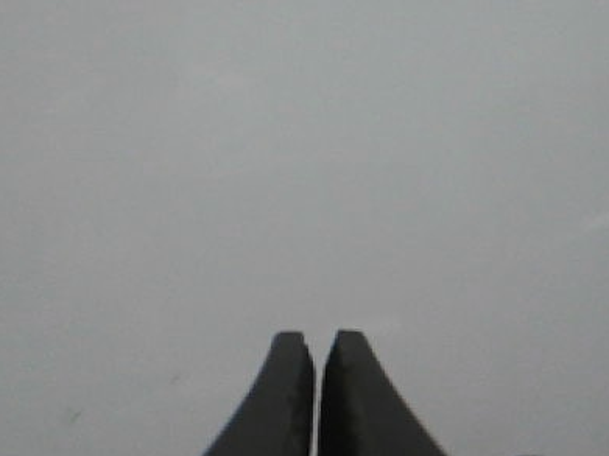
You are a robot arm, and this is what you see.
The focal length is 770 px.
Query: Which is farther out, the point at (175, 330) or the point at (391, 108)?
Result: The point at (391, 108) sits farther back.
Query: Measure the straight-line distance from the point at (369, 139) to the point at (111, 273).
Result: That's roughly 10.3 centimetres.
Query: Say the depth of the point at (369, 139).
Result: 27.9 centimetres, roughly.
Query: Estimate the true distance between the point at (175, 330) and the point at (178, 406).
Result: Estimated: 2.3 centimetres.
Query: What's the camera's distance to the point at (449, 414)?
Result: The point at (449, 414) sits about 27.5 centimetres away.
